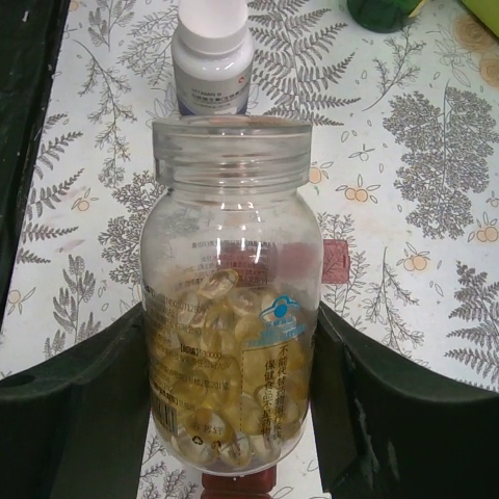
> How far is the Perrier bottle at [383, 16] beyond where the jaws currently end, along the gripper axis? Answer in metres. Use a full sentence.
For the fingertips to be even with the Perrier bottle at [383, 16], the arm must advance 0.265m.
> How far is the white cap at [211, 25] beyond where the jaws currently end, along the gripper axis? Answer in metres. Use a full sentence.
For the fingertips to be even with the white cap at [211, 25], the arm must advance 0.152m.
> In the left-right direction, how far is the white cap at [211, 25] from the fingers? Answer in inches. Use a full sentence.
Seen from the wrist camera, the white cap at [211, 25] is offset from the fingertips by 0.5in to the left.
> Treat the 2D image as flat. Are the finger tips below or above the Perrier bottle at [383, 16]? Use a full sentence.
In the 2D image, the finger tips are below the Perrier bottle at [383, 16].
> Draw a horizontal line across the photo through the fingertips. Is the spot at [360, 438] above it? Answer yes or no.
No.
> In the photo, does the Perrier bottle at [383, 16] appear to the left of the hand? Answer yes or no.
No
